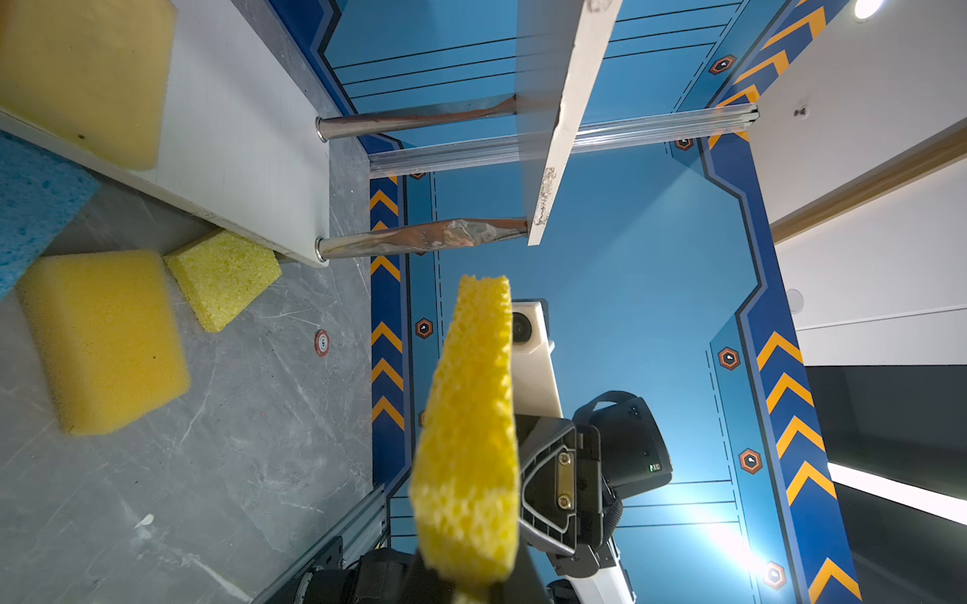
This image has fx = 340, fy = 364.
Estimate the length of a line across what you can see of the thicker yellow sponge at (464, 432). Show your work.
True span ≈ 1.8 cm
Edge pixels: (422, 434), (515, 431)
Span in pixels = √((515 − 422)² + (434 − 431)²) = 93 px
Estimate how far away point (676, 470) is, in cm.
70.9
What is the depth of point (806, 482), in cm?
68.1
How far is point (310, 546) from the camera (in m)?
0.477
